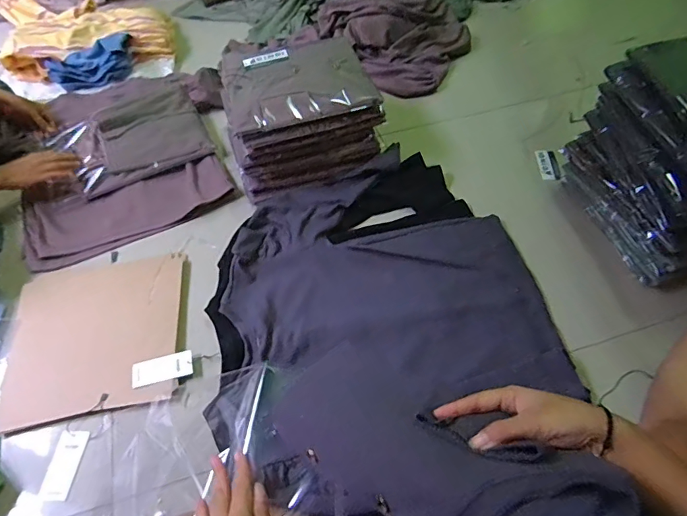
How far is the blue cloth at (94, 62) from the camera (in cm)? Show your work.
Opposite edges: (49, 78), (129, 49)
True size: about 21.9 cm
Apparent size = sqrt((129 - 49)^2 + (78 - 49)^2) = 85 px
Focal length: about 460 px
Distance from the camera = focal length * true size / apparent size = 460 * 21.9 / 85 = 118.5 cm
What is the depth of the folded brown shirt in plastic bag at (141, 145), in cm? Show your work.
Opposite edges: (57, 137), (188, 90)
True size: about 30.8 cm
Apparent size = sqrt((188 - 57)^2 + (137 - 90)^2) = 139 px
Distance from the camera = focal length * true size / apparent size = 460 * 30.8 / 139 = 101.9 cm
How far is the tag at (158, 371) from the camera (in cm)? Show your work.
Opposite edges: (131, 377), (192, 362)
True size: about 9.6 cm
Apparent size = sqrt((192 - 131)^2 + (377 - 362)^2) = 63 px
Distance from the camera = focal length * true size / apparent size = 460 * 9.6 / 63 = 70.1 cm
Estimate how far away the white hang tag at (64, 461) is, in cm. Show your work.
Opposite edges: (77, 430), (50, 501)
True size: about 10.5 cm
Apparent size = sqrt((77 - 50)^2 + (501 - 430)^2) = 76 px
Distance from the camera = focal length * true size / apparent size = 460 * 10.5 / 76 = 63.6 cm
